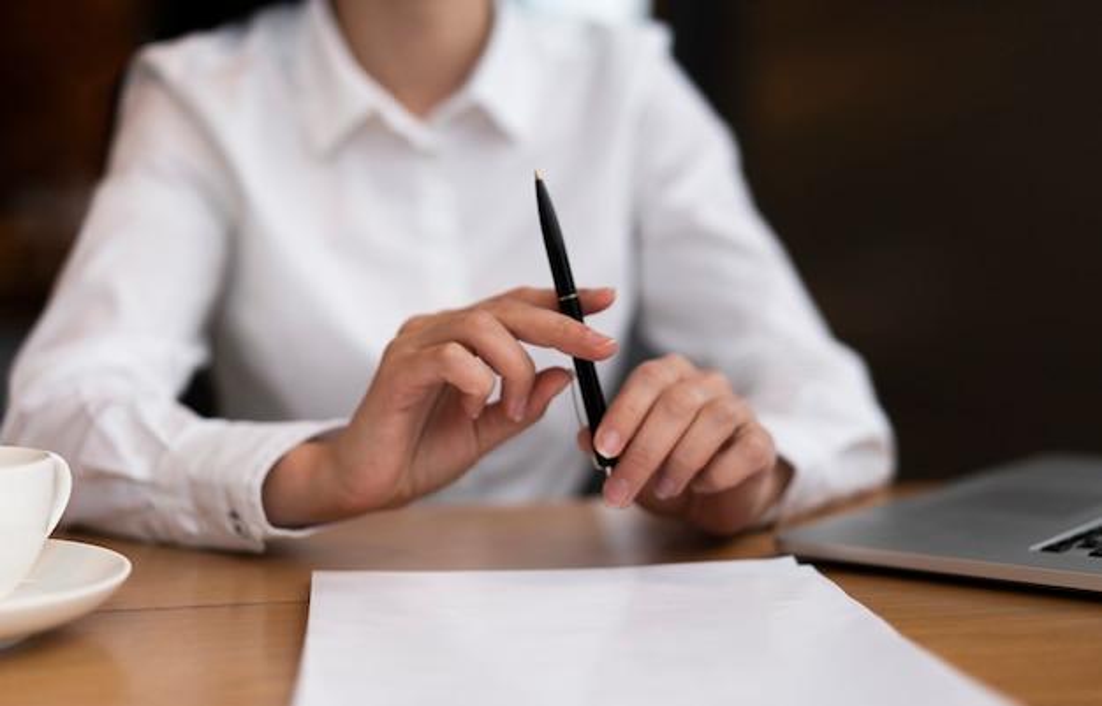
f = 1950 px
distance from camera to the black pen at [574, 312]? Roughly is fine.
Answer:
857 mm.
Can you estimate how long the black pen at [574, 312] is? Roughly is fine.
Answer:
Best guess, 135 mm.
